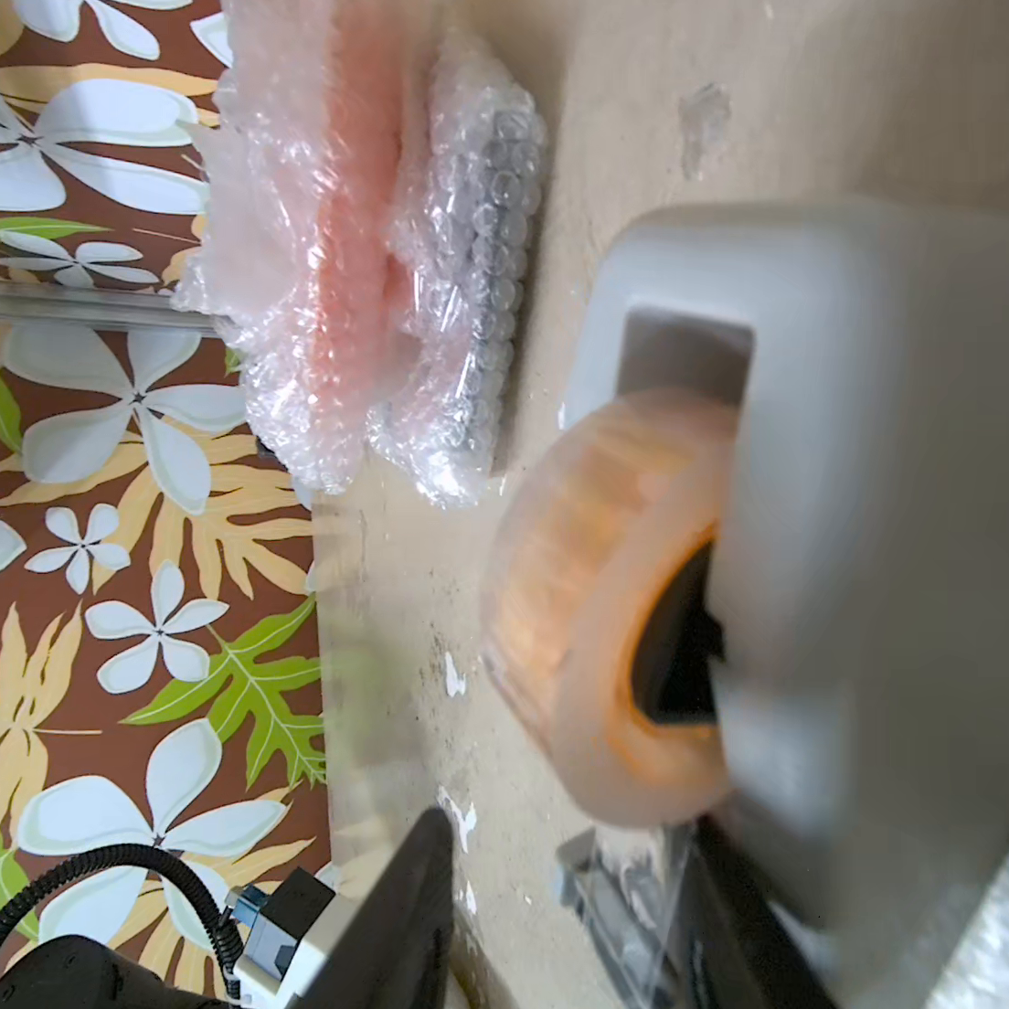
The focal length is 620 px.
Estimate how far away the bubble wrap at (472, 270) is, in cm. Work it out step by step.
Actual span: about 4.0 cm
Opposite edges: (400, 258), (523, 279)
Span in pixels = sqrt((523 - 400)^2 + (279 - 258)^2) = 125 px
Depth = focal length * actual span / span in pixels = 620 * 4.0 / 125 = 19.8 cm
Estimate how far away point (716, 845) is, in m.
0.08
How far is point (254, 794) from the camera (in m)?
0.80
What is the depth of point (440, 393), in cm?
21.4
